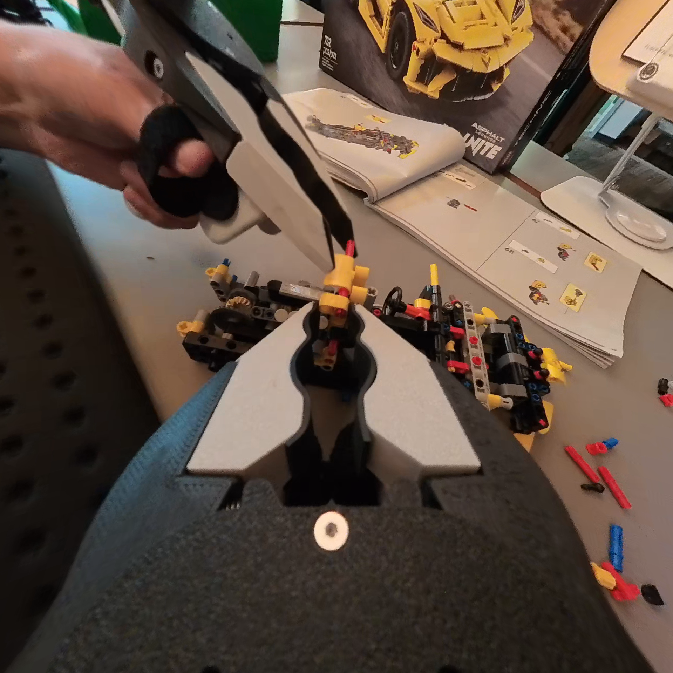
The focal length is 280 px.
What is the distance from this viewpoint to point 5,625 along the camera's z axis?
0.317 ft

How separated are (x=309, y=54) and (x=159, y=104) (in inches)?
23.85

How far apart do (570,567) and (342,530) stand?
39 mm

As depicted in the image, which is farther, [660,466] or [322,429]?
[660,466]

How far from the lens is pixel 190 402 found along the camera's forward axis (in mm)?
80

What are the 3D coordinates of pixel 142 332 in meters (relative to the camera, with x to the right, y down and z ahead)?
(-0.128, -0.003, 0.185)

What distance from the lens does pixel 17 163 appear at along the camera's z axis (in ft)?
0.731

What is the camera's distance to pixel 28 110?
0.147m

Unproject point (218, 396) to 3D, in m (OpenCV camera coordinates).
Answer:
(-0.034, 0.017, 0.082)

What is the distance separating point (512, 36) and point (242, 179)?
409 mm

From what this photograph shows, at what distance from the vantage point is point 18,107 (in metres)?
0.148

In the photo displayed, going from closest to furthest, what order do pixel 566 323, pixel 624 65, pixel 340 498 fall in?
pixel 340 498
pixel 566 323
pixel 624 65

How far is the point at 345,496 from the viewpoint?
5.96 inches

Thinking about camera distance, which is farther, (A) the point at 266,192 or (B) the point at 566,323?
(B) the point at 566,323

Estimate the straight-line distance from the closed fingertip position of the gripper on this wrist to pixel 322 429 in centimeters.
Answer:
7.4

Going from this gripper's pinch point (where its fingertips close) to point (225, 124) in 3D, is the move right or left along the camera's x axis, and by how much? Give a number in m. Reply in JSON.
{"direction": "left", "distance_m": 0.043}

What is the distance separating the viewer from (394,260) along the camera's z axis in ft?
0.877

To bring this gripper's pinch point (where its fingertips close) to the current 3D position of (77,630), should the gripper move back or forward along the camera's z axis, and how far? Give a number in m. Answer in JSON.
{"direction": "back", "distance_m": 0.112}

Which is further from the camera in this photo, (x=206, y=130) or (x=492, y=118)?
(x=492, y=118)

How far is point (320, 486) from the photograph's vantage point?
0.153m

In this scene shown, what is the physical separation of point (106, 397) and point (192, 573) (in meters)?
0.137

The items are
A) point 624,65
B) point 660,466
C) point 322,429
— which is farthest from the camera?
point 624,65

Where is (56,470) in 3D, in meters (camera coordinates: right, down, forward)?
(-0.121, 0.058, 0.123)

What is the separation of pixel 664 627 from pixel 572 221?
38.8 centimetres

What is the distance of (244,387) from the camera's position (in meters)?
0.085

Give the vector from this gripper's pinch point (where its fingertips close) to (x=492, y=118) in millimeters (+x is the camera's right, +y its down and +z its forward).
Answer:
(203, -267, 213)

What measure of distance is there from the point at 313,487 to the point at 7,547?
12.1 centimetres
